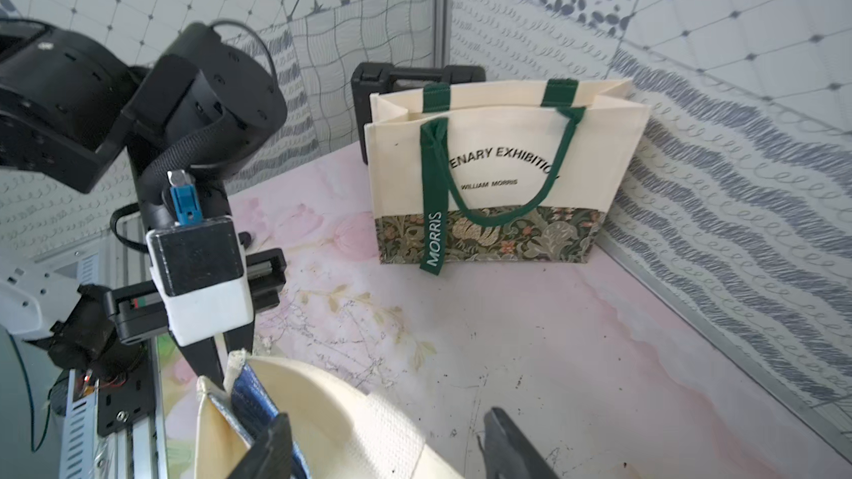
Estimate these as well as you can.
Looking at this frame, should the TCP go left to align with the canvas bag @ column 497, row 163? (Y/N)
N
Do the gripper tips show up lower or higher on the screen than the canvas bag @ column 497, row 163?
In the photo, the gripper tips appear lower than the canvas bag @ column 497, row 163.
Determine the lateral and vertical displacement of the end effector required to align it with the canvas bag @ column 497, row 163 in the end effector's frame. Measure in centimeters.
The in-plane displacement from the gripper axis to the canvas bag @ column 497, row 163 amounts to 15.3 centimeters right and 3.5 centimeters down.
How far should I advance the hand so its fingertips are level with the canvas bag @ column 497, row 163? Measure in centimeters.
The forward distance from the fingertips along the approach axis to the canvas bag @ column 497, row 163 is 40.0 centimeters.
